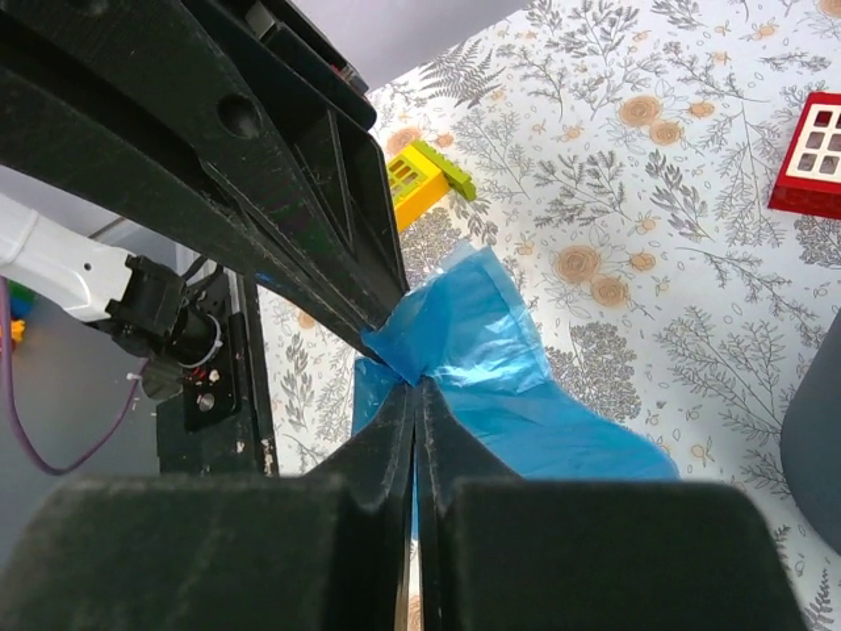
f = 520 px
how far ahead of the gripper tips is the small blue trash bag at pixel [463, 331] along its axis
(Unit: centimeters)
The small blue trash bag at pixel [463, 331]: 1.5 cm.

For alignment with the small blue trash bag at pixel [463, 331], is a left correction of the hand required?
No.

